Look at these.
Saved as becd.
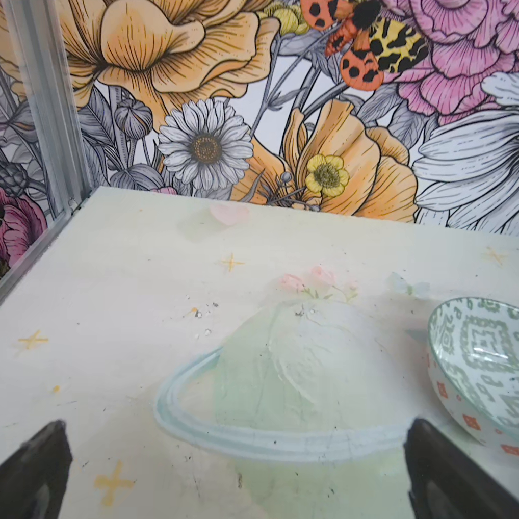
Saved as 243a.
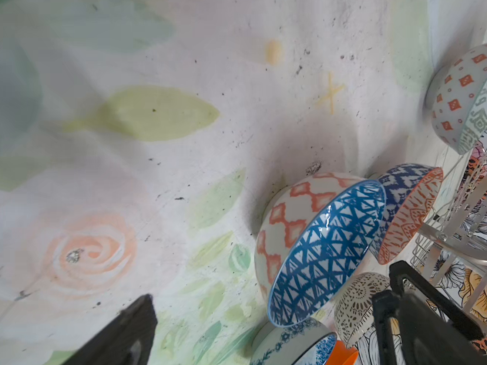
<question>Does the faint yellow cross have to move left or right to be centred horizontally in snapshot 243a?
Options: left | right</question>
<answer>left</answer>
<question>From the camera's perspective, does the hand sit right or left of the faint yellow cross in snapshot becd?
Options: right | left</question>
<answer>right</answer>
